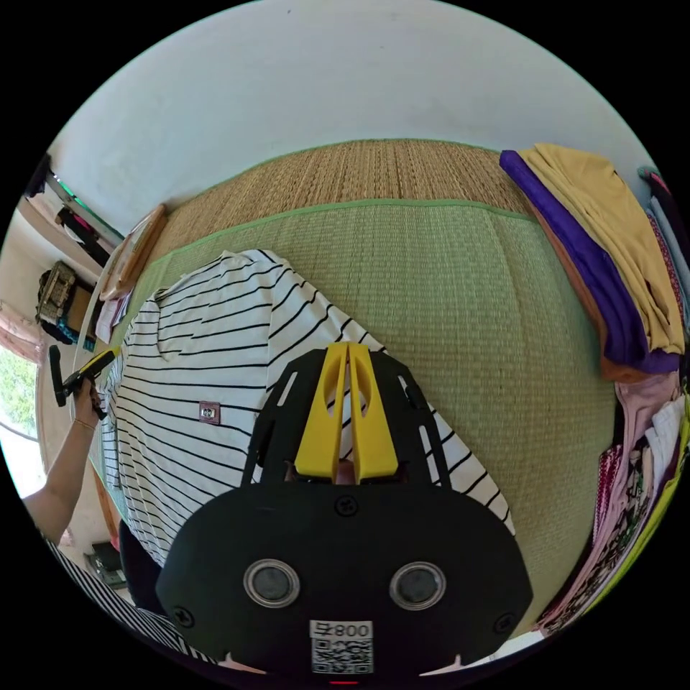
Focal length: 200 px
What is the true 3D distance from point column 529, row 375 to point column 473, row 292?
9.8 cm.
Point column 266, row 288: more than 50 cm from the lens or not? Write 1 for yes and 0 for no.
0
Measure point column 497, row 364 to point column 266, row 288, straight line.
25.7 cm.
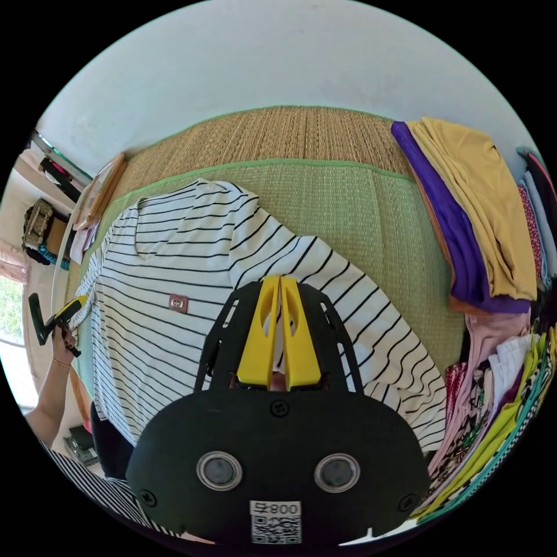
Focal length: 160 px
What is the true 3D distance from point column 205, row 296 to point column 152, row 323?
12.6 cm.
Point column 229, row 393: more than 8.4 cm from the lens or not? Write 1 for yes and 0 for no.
0
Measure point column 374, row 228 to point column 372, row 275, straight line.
6.7 cm.
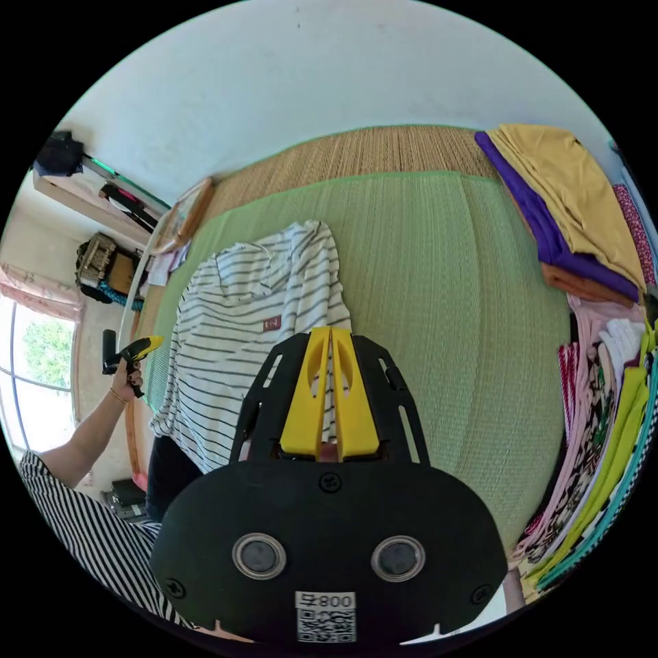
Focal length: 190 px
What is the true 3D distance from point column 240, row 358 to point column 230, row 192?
61.7 cm.
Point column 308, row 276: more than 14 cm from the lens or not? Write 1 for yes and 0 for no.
1
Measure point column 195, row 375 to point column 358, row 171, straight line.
59.3 cm.
